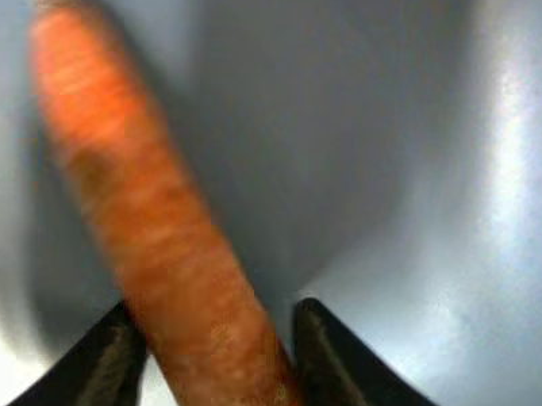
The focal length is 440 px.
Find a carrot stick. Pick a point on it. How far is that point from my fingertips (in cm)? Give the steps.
Where the fingertips would meet: pixel (210, 321), depth ≈ 9.5 cm
Carrot stick: pixel (200, 314), depth ≈ 7.6 cm
Ahead = object depth − fingertip depth = 7.6 − 9.5 = -1.9 cm
Right of the fingertips ≈ -0.1 cm
Down from the fingertips ≈ -0.8 cm
Total distance = √(ahead² + right² + down²) = √((-1.9)² + (-0.1)² + (-0.8)²) = 2.1 cm
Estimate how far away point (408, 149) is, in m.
0.098
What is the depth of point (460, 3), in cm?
9.0
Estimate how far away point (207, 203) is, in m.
0.094
